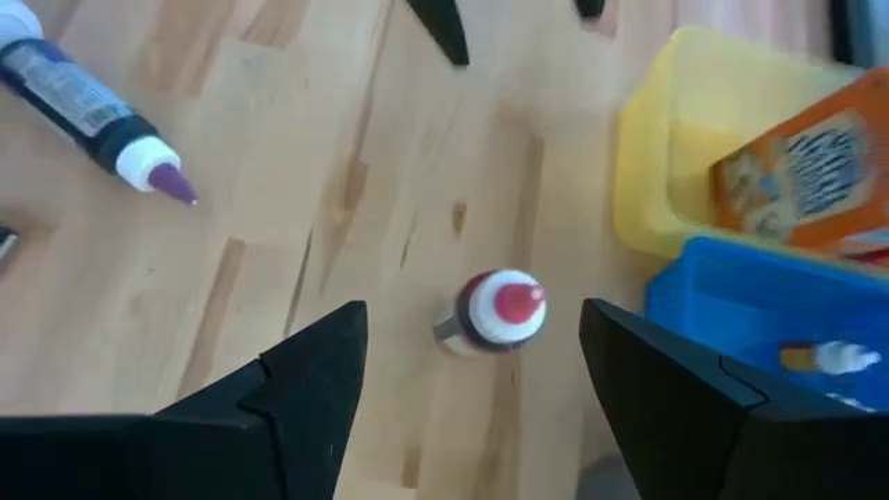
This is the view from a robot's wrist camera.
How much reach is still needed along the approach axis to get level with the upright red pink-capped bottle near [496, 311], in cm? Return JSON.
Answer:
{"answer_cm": 5.4}
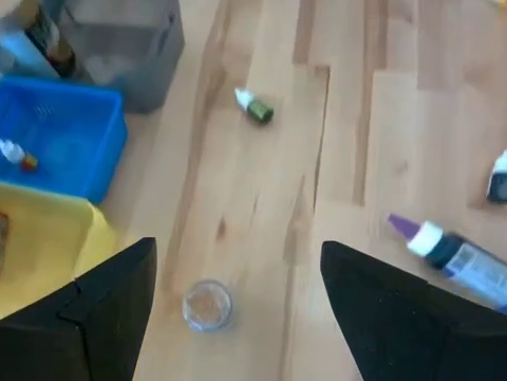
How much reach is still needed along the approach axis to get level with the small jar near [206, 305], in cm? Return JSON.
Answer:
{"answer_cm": 11.6}
